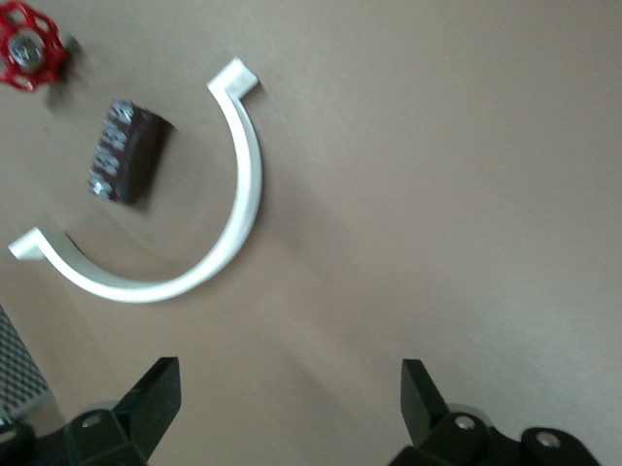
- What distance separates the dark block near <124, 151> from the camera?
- 22.9 centimetres
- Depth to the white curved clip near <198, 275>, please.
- 23.3 centimetres
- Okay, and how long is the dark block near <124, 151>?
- 5.9 centimetres
